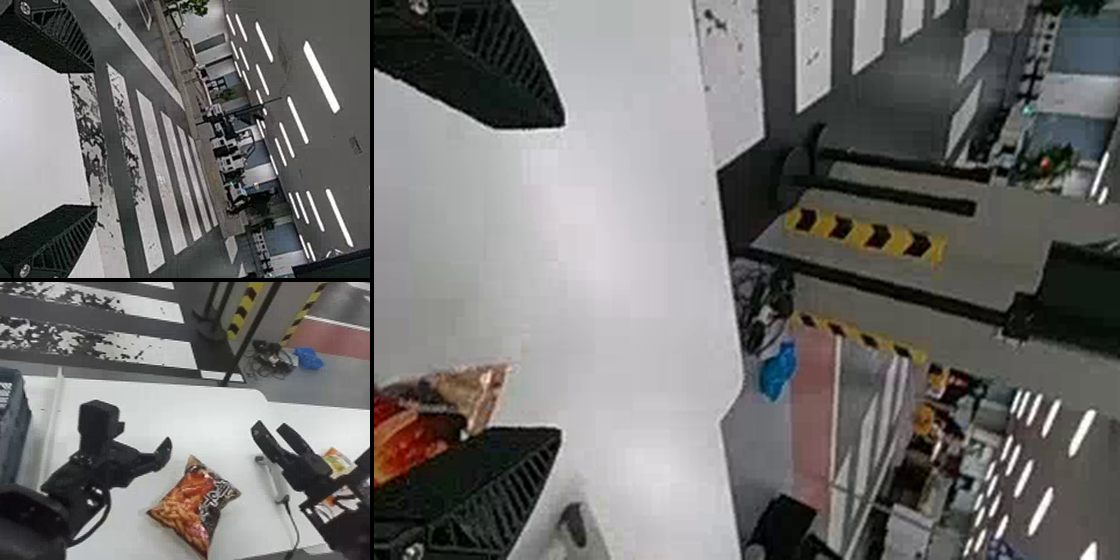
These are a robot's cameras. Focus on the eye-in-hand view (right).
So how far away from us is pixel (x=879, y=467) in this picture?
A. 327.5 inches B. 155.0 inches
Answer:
A. 327.5 inches
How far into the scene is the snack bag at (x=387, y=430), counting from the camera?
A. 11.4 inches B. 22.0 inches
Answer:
A. 11.4 inches
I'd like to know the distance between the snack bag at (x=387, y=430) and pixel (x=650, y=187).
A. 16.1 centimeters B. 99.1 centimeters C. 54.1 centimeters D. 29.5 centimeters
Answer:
D. 29.5 centimeters
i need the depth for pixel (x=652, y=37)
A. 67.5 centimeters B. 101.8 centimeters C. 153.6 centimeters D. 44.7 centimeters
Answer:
D. 44.7 centimeters
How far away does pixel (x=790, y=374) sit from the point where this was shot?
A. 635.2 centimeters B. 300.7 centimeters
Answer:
B. 300.7 centimeters
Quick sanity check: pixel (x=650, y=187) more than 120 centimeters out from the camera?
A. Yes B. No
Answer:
B. No
